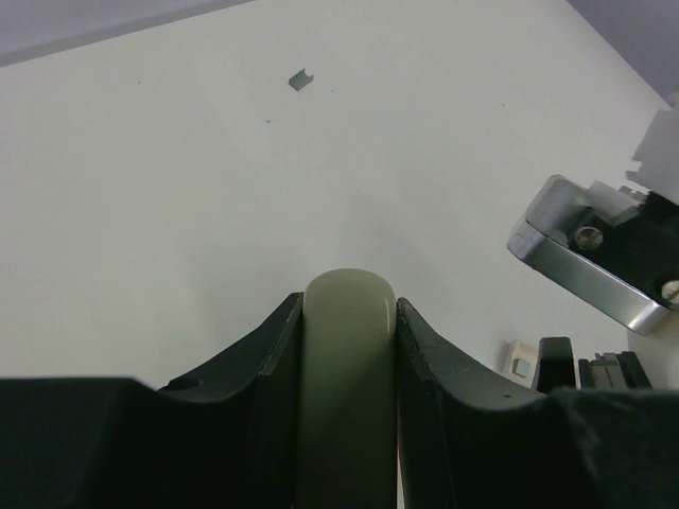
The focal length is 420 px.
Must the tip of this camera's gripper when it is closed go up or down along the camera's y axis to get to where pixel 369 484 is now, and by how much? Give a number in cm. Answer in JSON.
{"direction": "down", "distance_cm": 3.9}

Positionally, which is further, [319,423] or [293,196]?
[293,196]

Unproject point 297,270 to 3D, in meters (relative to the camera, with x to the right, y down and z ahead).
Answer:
(-0.040, 0.013, 0.353)

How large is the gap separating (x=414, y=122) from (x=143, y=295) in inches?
12.01

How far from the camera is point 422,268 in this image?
1.204 feet

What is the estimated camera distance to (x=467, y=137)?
431 millimetres

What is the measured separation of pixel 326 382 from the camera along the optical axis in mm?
109

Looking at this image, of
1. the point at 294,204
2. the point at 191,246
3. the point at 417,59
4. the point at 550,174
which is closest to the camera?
the point at 191,246

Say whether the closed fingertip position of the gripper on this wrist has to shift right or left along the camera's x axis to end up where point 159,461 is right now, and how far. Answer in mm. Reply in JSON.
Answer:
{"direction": "left", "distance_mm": 21}

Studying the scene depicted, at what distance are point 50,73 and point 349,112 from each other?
296mm

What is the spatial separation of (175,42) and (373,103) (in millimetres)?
220

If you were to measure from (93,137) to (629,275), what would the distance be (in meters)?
0.43

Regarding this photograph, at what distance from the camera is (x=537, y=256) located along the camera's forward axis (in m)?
0.10

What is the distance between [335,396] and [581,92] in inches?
20.22

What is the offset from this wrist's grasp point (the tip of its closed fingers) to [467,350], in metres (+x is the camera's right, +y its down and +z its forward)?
(0.101, 0.060, 0.194)

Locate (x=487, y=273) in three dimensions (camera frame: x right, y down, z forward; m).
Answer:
(0.128, 0.016, 0.373)

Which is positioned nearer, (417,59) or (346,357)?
(346,357)

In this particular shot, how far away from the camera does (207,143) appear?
39.1 cm

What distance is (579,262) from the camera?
99 millimetres

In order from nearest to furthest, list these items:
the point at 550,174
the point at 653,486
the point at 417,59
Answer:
the point at 653,486
the point at 550,174
the point at 417,59

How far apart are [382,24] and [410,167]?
19.9 cm

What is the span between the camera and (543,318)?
36.2 centimetres

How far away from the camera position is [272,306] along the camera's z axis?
338 mm

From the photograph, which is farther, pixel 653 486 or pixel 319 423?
pixel 319 423

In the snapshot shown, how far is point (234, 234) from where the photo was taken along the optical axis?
359 mm

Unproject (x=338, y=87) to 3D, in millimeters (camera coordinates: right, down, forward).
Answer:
(-6, -177, 436)

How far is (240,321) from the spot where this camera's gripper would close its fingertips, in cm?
20.3
